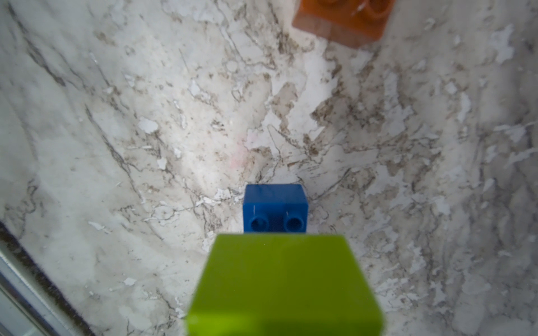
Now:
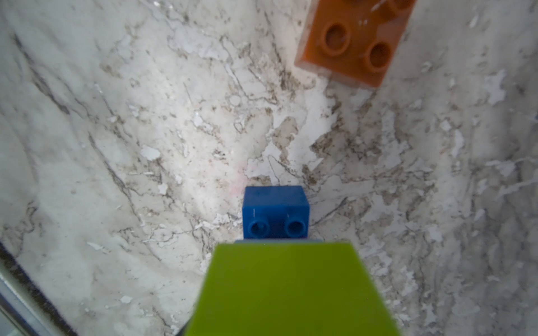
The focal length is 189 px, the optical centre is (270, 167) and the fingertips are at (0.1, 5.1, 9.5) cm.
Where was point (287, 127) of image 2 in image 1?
[287, 94]
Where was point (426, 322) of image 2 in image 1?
[435, 301]
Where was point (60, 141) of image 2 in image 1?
[58, 115]
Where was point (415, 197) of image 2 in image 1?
[421, 166]
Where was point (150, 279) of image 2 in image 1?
[153, 260]
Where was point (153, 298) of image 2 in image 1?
[156, 279]
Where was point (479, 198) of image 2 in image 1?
[488, 167]
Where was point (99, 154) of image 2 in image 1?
[96, 128]
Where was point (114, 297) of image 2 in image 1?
[118, 279]
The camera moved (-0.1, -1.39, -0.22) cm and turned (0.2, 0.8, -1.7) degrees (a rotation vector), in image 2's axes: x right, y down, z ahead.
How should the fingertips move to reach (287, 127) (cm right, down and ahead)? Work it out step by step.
Same point in image 1: (287, 94)
Lens distortion: small
With the camera's turn undone = (287, 94) rotated by (-0.2, -0.8, 1.7) degrees = (286, 95)
Disparity in y = 95 - 127 = -32 px
Pixels from centre = 95 - 167 = -72 px
Depth = (focal length * move down - pixels from centre * move ahead) / disparity = (189 * (-1.39) - (-72) * (-0.22)) / (-32) = (-262.71 - 15.84) / (-32) = -278.55 / (-32) = 8.7 cm
Right of the camera = (x - centre x) * depth / focal length = (287 - 270) * 8.7 / 189 = 0.8 cm
Down from the camera = (y - centre y) * depth / focal length = (127 - 167) * 8.7 / 189 = -1.8 cm
From the fingertips = (right, down, depth) - fingertips = (0.8, -1.8, 8.7) - (0.1, 5.1, 9.5) = (0.7, -6.9, -0.8) cm
Is that point where the fingertips would close? no
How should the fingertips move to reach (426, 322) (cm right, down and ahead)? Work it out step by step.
Same point in image 1: (435, 301)
Lens distortion: small, but non-square pixels can throw off triangulation
Depth ~ 15.3 cm
Right of the camera ~ 12.7 cm
Down from the camera ~ 11.8 cm
From the fingertips = (right, down, depth) - fingertips = (12.7, 11.8, 15.3) - (0.1, 5.1, 9.5) = (12.6, 6.7, 5.8) cm
Is that point where the fingertips would close? no
